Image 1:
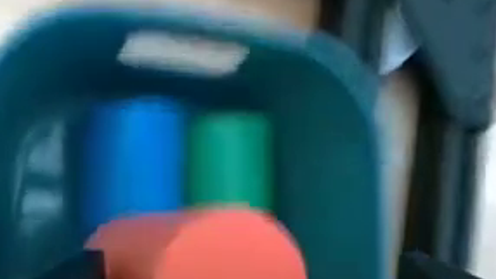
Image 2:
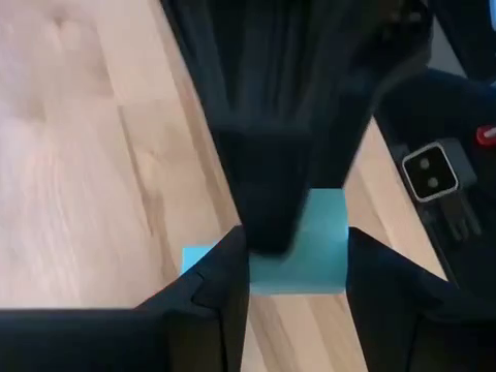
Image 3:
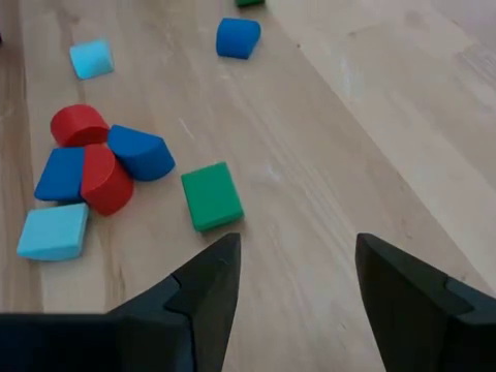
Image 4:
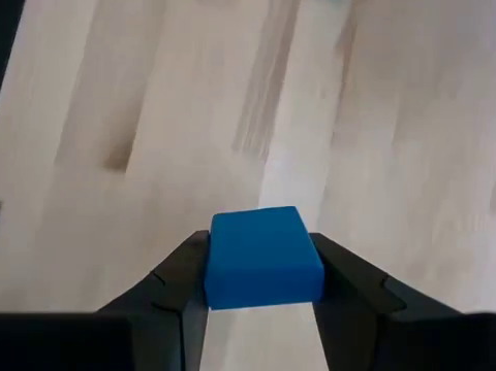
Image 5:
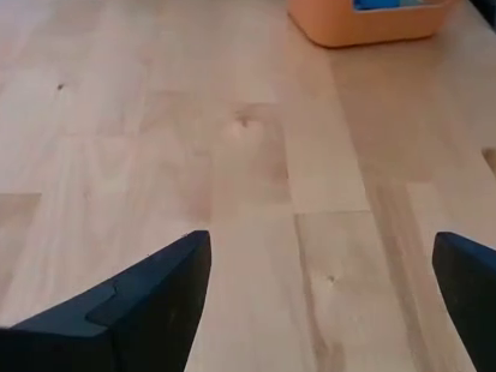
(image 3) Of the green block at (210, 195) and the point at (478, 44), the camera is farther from the point at (478, 44).
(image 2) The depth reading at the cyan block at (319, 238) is 10cm.
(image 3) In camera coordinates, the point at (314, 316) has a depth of 18cm.
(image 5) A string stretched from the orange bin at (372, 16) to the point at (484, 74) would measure 11cm.
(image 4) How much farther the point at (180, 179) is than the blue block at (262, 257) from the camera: 14cm.
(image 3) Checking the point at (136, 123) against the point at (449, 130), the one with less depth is the point at (449, 130).
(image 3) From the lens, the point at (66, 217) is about 21cm away.
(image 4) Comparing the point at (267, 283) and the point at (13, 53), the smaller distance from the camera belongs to the point at (267, 283).
